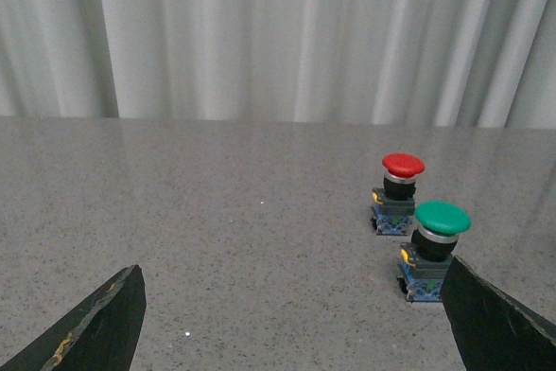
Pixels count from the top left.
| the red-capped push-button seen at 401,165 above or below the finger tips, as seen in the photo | above |
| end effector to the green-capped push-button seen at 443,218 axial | 14.6 centimeters |
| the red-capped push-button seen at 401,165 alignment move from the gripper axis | right: 12.6 centimeters, then down: 8.3 centimeters |
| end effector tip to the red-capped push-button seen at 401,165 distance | 27.9 centimeters |
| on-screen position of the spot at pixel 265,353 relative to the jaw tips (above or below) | below |
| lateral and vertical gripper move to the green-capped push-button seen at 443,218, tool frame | right: 12.7 centimeters, then down: 8.3 centimeters |
